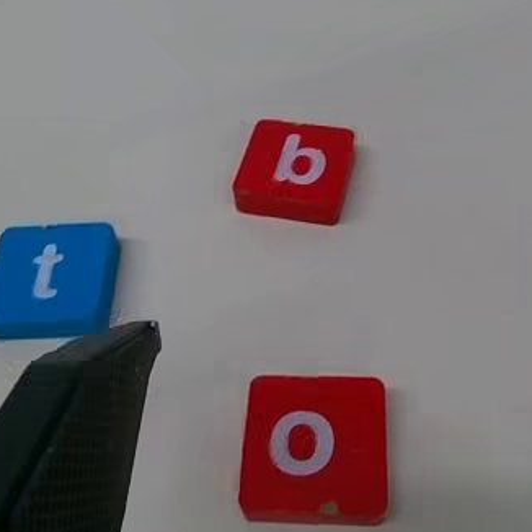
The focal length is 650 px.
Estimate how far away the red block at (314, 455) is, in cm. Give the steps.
Real size ≈ 3.4 cm
Opposite edges: (313, 520), (316, 377)
Apparent size = √((316 - 313)² + (520 - 377)²) = 143 px
Distance from the camera = focal length · real size / apparent size = 650 · 3.4 / 143 = 15.5 cm
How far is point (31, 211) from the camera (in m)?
0.208
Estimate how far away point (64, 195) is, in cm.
21.2
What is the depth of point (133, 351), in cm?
9.3
